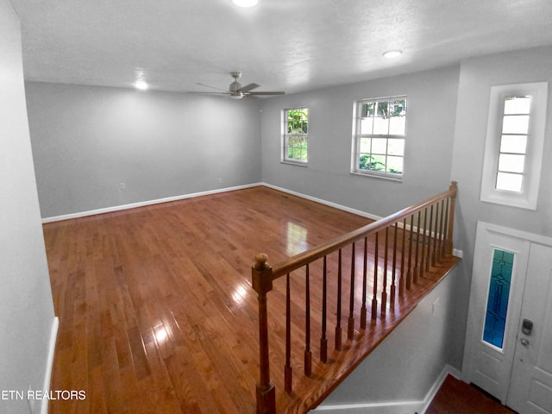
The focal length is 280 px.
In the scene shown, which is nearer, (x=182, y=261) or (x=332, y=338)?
(x=332, y=338)

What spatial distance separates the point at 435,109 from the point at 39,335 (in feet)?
15.7

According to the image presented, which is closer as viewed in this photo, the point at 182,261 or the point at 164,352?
the point at 164,352

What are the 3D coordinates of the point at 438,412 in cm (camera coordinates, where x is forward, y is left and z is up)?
(344, -200, -253)

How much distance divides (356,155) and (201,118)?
362 centimetres

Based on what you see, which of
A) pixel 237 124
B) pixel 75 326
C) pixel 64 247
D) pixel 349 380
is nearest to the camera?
pixel 349 380

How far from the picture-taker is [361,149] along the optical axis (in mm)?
5098

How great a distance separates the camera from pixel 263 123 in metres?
7.38

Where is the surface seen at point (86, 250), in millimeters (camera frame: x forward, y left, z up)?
(3895, 2637, -607)

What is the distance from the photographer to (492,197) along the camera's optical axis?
3191 mm

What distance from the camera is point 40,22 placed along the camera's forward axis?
2152 millimetres

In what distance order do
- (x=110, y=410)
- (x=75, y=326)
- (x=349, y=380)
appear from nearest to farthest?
(x=110, y=410) < (x=349, y=380) < (x=75, y=326)

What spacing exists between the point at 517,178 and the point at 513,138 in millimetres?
440

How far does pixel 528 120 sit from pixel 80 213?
6.84 meters

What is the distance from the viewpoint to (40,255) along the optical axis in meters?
2.05

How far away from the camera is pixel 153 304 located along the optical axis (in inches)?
105

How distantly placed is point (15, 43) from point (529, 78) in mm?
4384

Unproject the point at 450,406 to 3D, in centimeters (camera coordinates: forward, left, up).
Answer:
(348, -217, -249)

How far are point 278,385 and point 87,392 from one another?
1.23 meters

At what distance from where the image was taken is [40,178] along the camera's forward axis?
482 centimetres

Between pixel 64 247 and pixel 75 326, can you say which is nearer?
pixel 75 326

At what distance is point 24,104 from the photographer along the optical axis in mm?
2023

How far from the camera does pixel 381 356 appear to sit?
7.61 ft
